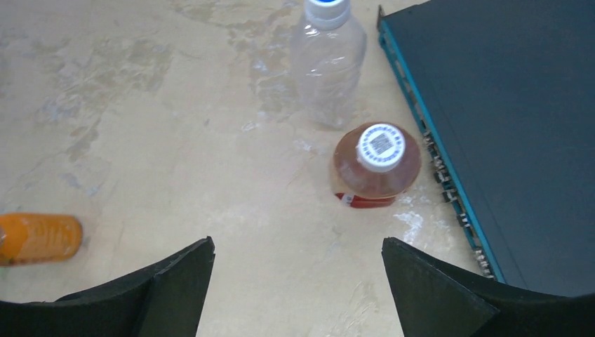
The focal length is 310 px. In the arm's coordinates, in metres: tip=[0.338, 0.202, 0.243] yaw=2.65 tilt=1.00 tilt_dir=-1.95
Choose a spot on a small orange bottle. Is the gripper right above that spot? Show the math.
Small orange bottle: at (40, 236)
Going straight down, the gripper lands at: (331, 250)
Offset right in the picture ≈ -0.338 m
Offset up in the picture ≈ 0.017 m
Picture right, in the arm's axes = (cos(yaw), sin(yaw)) = (cos(2.65), sin(2.65)) = (-0.882, 0.472)
Picture up, in the arm's axes = (-sin(yaw), cos(yaw)) = (-0.472, -0.882)
Move = offset right * picture right + offset up * picture up = -0.338 * (-0.882, 0.472) + 0.017 * (-0.472, -0.882) = (0.290, -0.175) m
New position = tip + move = (0.338, 0.202) + (0.290, -0.175) = (0.628, 0.027) m
Length of the move = sqrt(0.290^2 + (-0.175)^2) = 0.339 m
Lined up (within 0.02 m)? 0.339 >= 0.02, so no
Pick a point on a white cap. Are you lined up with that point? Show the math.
White cap: at (381, 144)
Going straight down, the gripper lands at: (331, 250)
Offset right in the picture ≈ 0.047 m
Offset up in the picture ≈ 0.064 m
Picture right, in the arm's axes = (cos(yaw), sin(yaw)) = (cos(2.65), sin(2.65)) = (-0.882, 0.472)
Picture up, in the arm's axes = (-sin(yaw), cos(yaw)) = (-0.472, -0.882)
Move = offset right * picture right + offset up * picture up = 0.047 * (-0.882, 0.472) + 0.064 * (-0.472, -0.882) = (-0.072, -0.034) m
New position = tip + move = (0.338, 0.202) + (-0.072, -0.034) = (0.266, 0.168) m
Length of the move = sqrt((-0.072)^2 + (-0.034)^2) = 0.080 m
Lined up (within 0.02 m)? 0.080 >= 0.02, so no
